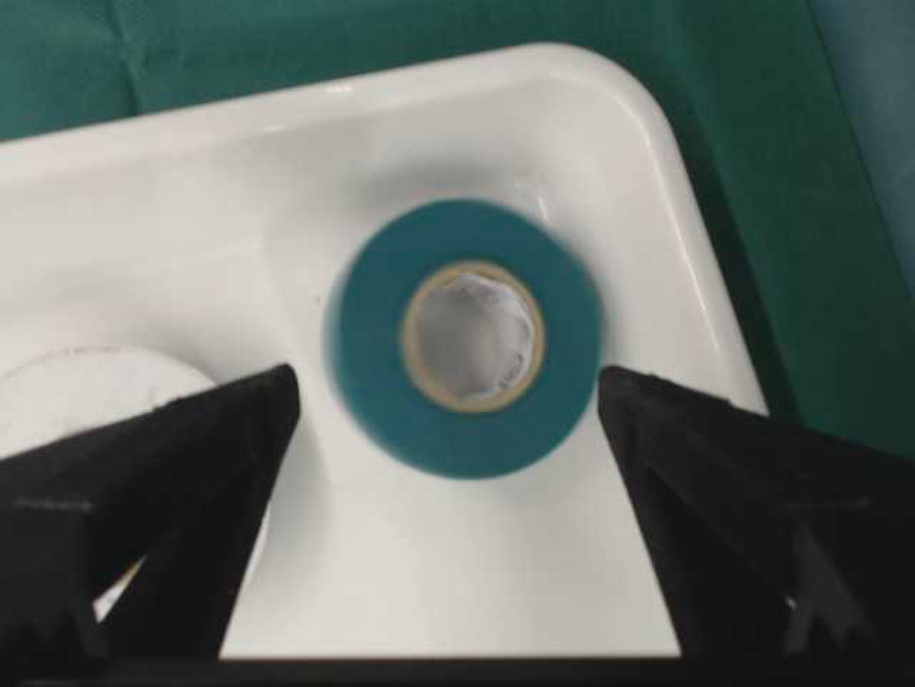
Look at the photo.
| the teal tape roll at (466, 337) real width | 7.0 centimeters |
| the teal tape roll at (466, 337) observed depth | 25.7 centimeters |
